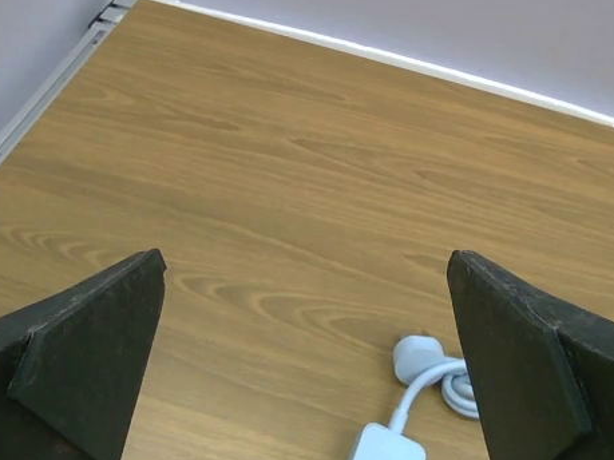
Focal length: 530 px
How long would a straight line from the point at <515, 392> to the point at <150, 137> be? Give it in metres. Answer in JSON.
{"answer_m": 0.447}
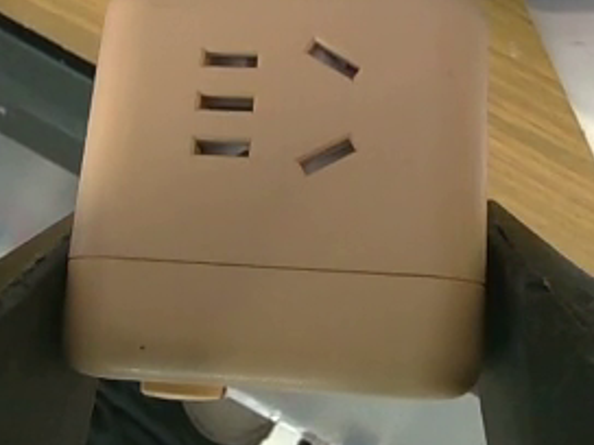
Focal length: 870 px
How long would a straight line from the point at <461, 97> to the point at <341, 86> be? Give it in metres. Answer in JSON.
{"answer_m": 0.017}
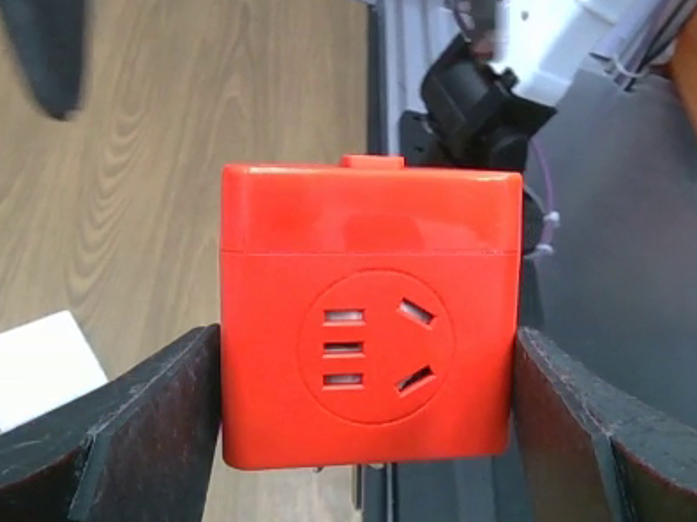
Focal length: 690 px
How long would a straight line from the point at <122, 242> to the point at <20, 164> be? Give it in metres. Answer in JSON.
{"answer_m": 0.090}
